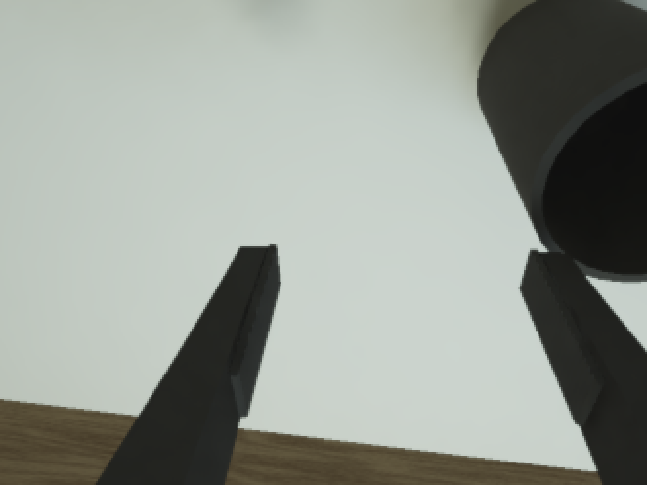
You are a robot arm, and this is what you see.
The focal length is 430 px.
* **estimated depth of the surface at (583, 42):** 10.5 cm
* **closest to lens, the surface at (417, 206) or the surface at (522, 85):** the surface at (522, 85)
* **the surface at (485, 26) z distance from camera:** 15.4 cm
* **distance camera to the surface at (28, 380):** 35.5 cm
* **the surface at (165, 14) camera distance:** 17.0 cm
